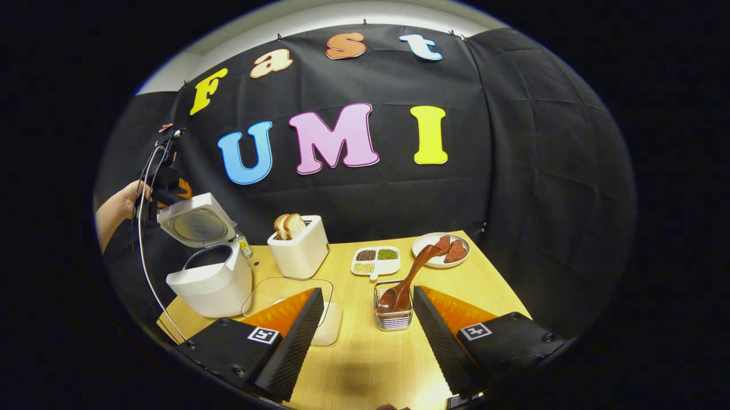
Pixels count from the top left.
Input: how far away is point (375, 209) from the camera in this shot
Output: 32.0 in.
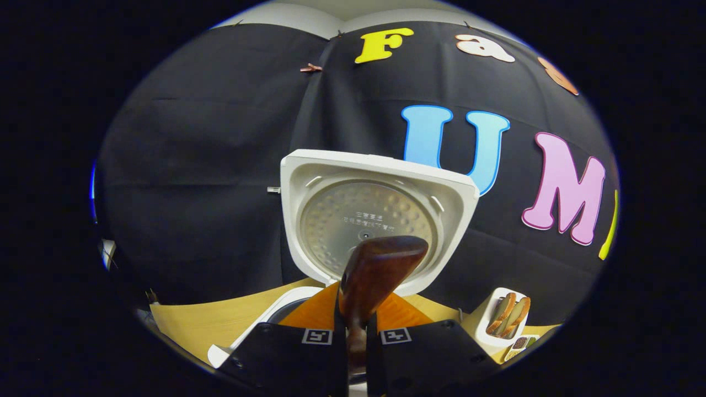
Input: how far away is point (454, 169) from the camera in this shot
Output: 17.5 in.
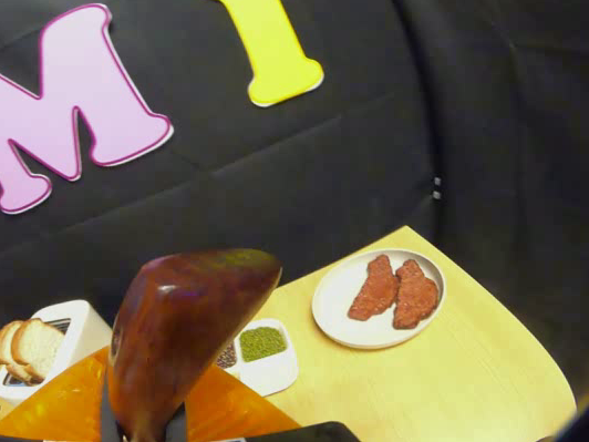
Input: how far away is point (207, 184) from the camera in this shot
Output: 24.6 in.
